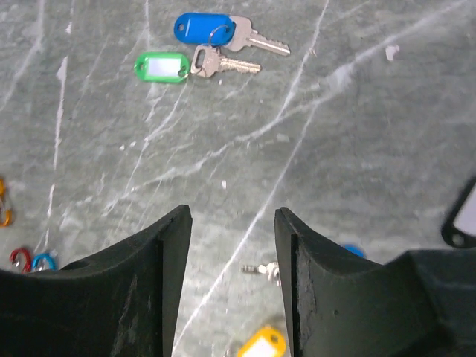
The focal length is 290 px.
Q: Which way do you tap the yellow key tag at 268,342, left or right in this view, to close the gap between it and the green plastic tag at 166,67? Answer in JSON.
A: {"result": "left"}
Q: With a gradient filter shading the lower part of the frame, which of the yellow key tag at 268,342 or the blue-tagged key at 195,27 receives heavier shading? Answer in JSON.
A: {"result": "the yellow key tag"}
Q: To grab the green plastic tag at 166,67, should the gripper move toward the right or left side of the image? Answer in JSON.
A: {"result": "left"}
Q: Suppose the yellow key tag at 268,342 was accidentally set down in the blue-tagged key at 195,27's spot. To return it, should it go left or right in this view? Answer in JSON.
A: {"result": "right"}
